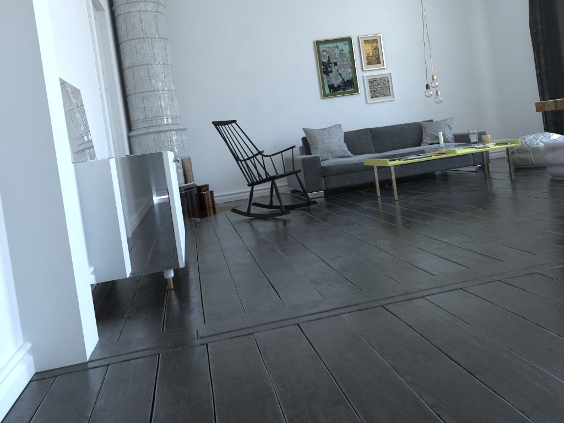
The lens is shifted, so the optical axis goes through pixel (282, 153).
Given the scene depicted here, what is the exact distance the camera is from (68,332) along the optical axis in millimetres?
1743

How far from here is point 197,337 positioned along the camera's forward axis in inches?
73.3

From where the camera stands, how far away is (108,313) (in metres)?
2.31

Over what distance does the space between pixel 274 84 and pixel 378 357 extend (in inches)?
213

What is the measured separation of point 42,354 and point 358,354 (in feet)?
3.65

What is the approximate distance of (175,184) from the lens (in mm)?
3033

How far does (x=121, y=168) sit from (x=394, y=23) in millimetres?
5505

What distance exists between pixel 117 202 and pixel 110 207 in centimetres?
4

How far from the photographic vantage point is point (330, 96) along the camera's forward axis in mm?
6779

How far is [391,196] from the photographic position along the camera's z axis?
4.86 m

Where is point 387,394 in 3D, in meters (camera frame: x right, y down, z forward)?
(0.28, 0.63, 1.27)

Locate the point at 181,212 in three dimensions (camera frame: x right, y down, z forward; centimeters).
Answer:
(-72, 42, 348)

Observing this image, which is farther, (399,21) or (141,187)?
(399,21)

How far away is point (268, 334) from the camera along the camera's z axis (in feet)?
5.84

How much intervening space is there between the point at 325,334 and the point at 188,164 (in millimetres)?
4620

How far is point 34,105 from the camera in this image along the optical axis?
67.8 inches

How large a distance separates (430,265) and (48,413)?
1.70 metres

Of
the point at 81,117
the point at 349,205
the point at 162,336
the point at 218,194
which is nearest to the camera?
the point at 162,336

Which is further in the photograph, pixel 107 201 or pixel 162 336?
pixel 107 201

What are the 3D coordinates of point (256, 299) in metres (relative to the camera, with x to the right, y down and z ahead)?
(-0.12, 0.66, 2.21)

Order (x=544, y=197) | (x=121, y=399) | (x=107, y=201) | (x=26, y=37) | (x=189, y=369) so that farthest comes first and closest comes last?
(x=544, y=197) > (x=107, y=201) > (x=26, y=37) > (x=189, y=369) > (x=121, y=399)

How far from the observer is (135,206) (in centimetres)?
247

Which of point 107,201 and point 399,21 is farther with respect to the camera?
point 399,21
